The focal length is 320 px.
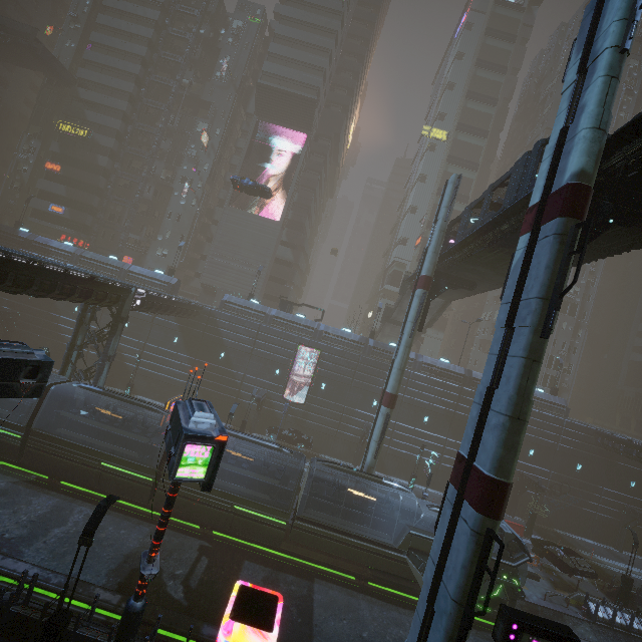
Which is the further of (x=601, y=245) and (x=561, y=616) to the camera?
(x=561, y=616)

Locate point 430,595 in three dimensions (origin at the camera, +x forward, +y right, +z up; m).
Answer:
(9.96, 3.41, -8.51)

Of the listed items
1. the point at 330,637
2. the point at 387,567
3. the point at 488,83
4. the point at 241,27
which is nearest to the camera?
the point at 330,637

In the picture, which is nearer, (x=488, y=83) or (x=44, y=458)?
(x=44, y=458)

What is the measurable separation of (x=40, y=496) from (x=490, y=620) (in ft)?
91.0

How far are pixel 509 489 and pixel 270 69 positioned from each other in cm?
5758

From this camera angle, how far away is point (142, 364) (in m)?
36.8

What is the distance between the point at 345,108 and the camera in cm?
5375

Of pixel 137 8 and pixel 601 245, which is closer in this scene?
pixel 601 245

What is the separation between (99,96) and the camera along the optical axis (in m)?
48.5

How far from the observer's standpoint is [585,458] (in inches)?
1412

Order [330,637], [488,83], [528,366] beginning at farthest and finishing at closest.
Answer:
[488,83]
[330,637]
[528,366]

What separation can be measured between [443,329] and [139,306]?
47.3 m

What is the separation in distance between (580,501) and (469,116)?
58849 millimetres

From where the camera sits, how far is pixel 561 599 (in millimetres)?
22594

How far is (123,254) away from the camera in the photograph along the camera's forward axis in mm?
50250

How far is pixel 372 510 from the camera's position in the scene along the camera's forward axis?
20188mm

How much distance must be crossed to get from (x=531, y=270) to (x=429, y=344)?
4781 centimetres

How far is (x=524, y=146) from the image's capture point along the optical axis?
66312 millimetres

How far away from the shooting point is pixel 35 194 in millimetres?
50844

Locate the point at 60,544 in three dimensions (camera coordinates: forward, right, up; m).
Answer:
(15.96, -12.94, -11.10)

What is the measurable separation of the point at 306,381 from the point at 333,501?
18.2 meters

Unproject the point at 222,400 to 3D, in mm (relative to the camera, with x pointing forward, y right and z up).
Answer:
(36500, -11235, -9068)
